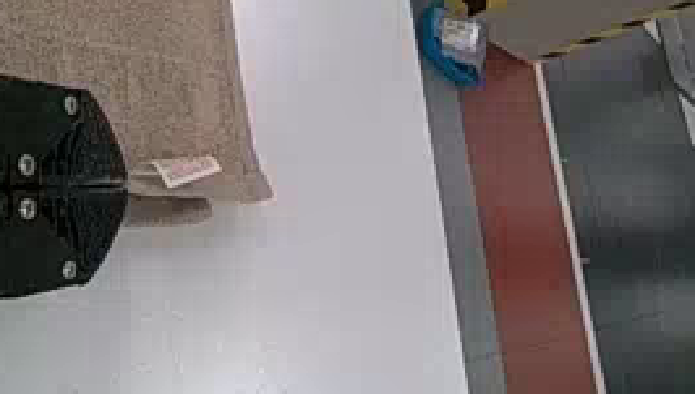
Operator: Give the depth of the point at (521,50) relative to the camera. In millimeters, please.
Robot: 2714mm
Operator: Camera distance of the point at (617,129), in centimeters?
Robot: 396.8cm
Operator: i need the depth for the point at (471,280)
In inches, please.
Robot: 80.6in
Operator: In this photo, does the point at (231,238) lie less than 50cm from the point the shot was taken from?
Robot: yes
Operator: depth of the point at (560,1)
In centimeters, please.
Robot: 227.8cm
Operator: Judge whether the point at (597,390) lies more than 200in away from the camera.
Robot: no
